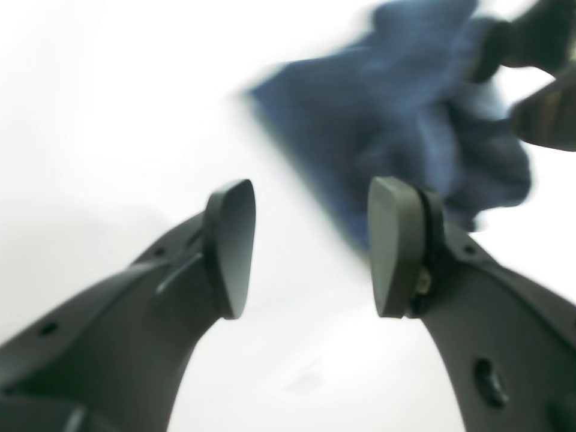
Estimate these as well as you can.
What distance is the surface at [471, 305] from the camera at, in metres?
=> 0.069 metres
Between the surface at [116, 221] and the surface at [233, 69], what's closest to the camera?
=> the surface at [116, 221]
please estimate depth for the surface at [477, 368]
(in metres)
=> 0.068 metres
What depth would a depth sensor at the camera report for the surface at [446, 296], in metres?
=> 0.077 metres
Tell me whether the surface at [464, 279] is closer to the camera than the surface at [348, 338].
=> yes
